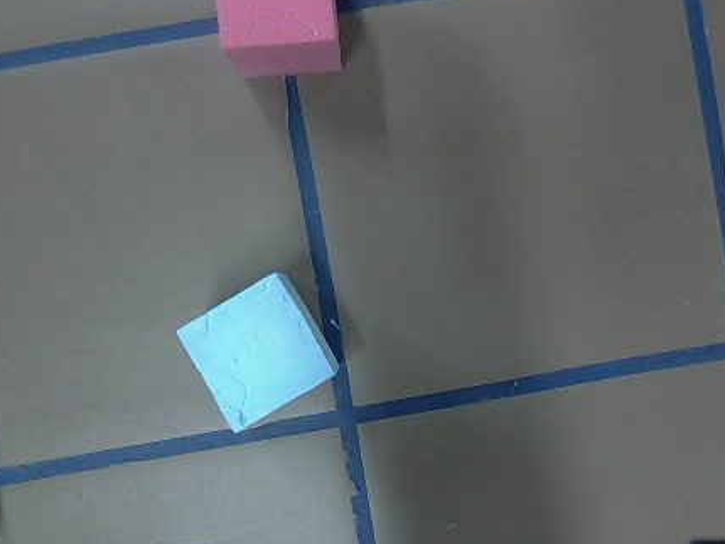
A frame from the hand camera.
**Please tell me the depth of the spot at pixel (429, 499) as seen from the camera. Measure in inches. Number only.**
17.9

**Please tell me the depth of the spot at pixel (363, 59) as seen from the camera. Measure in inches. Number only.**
18.1

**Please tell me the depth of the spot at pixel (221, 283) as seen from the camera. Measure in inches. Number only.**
18.1

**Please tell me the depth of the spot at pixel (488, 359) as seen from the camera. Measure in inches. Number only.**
18.0

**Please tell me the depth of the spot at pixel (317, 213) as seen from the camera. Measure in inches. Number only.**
18.1

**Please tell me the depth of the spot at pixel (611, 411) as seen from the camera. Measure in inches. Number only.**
17.9

